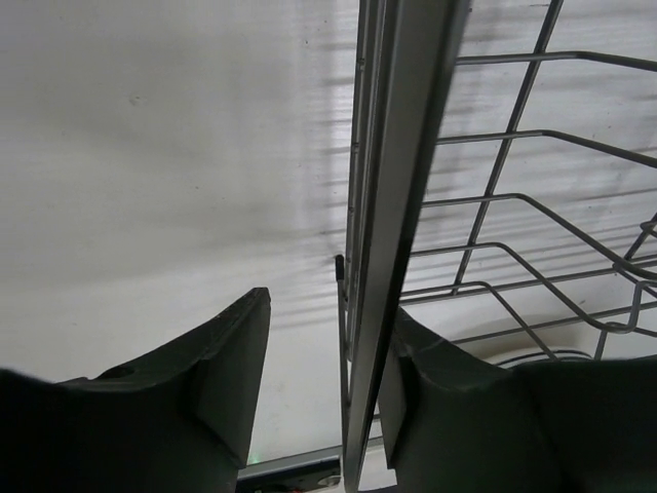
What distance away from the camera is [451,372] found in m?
0.071

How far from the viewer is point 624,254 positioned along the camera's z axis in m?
0.288

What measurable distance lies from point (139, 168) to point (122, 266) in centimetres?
5.9

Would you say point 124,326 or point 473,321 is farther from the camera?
point 473,321

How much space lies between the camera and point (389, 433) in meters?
0.103

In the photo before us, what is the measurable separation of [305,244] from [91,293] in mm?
112

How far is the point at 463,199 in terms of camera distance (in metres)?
0.212

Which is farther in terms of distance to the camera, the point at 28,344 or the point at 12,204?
the point at 28,344

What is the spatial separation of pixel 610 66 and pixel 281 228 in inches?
6.50

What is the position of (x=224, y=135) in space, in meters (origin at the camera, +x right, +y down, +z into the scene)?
(-0.043, -0.047, 0.159)

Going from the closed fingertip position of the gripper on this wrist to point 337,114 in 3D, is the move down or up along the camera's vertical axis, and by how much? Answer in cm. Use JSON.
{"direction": "up", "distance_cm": 7.2}

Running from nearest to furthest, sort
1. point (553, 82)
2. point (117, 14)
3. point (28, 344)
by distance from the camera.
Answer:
point (117, 14) → point (553, 82) → point (28, 344)

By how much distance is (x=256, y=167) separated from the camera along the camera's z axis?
173 mm

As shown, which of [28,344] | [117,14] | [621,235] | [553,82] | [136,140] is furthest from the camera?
[621,235]

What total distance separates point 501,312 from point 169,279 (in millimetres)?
240

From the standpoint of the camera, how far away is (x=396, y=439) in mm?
91

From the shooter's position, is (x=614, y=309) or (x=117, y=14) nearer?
(x=117, y=14)

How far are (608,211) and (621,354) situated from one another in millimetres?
269

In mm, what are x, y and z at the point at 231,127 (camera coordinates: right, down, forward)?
(-39, -49, 158)

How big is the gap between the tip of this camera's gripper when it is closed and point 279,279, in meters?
0.082

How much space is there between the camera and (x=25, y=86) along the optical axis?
13.2cm

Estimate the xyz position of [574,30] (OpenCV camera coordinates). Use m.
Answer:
(0.097, -0.089, 0.159)

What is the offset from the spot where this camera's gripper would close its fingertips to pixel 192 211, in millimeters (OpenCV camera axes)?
(-57, -35, 32)

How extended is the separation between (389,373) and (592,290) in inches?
11.42

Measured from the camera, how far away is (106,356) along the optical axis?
24.4 cm

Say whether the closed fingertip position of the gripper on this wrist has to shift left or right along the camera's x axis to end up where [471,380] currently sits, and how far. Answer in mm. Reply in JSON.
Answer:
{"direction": "right", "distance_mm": 29}

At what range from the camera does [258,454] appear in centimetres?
41.4
